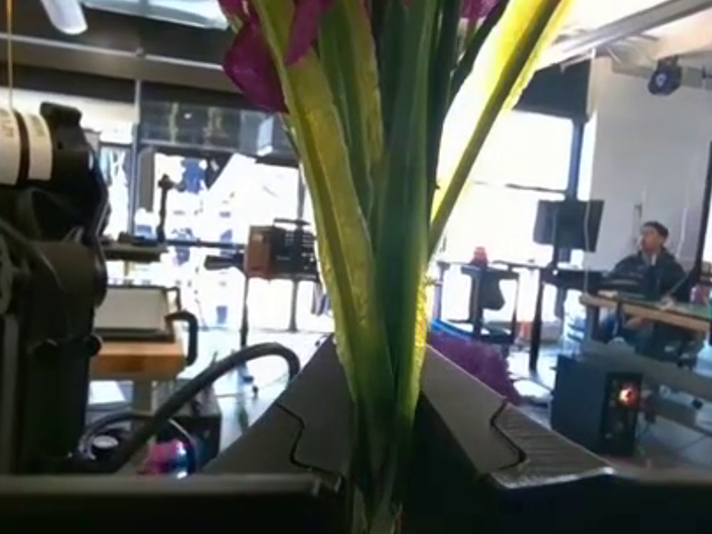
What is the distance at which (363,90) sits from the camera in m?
0.076

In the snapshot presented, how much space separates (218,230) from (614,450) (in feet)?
10.278

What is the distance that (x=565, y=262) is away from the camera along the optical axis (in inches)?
154.41

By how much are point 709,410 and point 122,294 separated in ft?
10.273

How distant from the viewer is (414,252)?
0.257 ft

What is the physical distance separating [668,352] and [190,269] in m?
3.331

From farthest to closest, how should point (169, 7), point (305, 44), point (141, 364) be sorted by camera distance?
1. point (169, 7)
2. point (141, 364)
3. point (305, 44)

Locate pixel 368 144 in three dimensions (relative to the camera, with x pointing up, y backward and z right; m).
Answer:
(0.017, -0.078, 0.002)

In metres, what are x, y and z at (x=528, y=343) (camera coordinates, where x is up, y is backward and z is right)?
(-0.611, -4.623, 1.372)

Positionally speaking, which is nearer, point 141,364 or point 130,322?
point 141,364

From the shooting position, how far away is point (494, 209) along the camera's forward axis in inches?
191.22

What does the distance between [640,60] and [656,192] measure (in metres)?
1.166

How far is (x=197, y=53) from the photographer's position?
14.725 feet

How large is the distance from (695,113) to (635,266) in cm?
208.4

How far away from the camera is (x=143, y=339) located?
155.7 cm

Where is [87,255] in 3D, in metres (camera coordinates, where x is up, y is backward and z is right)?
(0.006, -0.303, -0.147)

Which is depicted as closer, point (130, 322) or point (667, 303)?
point (130, 322)

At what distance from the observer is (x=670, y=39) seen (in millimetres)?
4834

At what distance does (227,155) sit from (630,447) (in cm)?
345.7

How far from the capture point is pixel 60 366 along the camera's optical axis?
0.293 meters

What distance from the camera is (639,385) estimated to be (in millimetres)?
3226

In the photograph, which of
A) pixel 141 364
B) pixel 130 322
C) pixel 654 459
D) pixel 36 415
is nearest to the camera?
pixel 36 415

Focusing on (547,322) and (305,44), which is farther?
(547,322)
